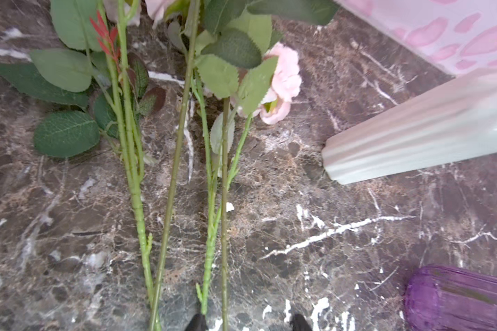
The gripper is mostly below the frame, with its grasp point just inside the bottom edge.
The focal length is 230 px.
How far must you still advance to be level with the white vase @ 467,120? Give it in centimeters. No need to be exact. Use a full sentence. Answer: The approach depth from the fingertips to the white vase @ 467,120 is about 10 centimeters.
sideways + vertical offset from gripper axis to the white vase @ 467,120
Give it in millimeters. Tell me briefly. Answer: Move the gripper 152 millimeters right and 58 millimeters up.
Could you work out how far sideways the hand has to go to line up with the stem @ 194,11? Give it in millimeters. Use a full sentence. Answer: Taken left-right from the claw, the stem @ 194,11 is located 42 millimeters left.
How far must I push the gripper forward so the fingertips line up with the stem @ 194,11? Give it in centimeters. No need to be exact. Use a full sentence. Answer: Along where the gripper points, the separation between its tips and the stem @ 194,11 is 16 centimeters.
